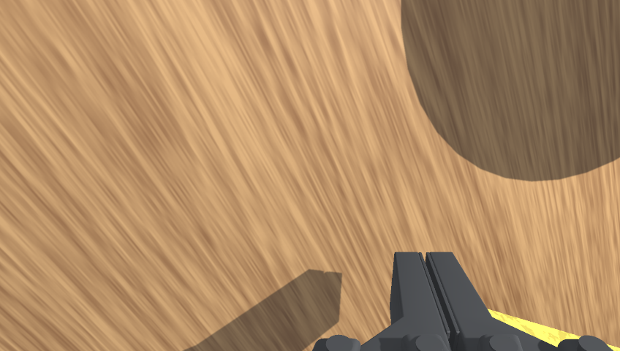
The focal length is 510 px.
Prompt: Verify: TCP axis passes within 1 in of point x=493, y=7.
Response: Nope

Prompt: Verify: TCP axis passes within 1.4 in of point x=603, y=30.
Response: Nope

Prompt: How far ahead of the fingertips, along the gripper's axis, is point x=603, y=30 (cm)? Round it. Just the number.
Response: 3

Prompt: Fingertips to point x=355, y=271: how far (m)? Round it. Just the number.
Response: 0.02

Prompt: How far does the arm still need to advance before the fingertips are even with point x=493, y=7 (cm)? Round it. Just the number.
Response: 2

